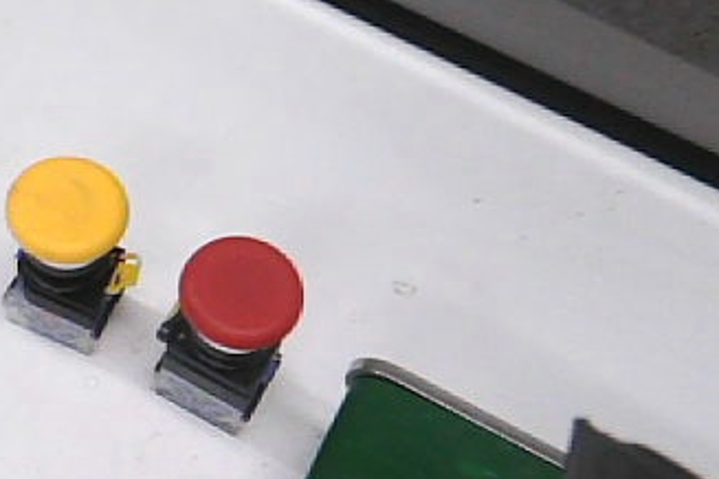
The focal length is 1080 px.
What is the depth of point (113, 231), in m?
0.331
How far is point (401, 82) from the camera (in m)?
0.470
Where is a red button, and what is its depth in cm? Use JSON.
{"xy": [242, 293], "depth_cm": 32.4}
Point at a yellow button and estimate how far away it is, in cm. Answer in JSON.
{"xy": [67, 207], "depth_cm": 33.2}
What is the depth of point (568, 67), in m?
0.460
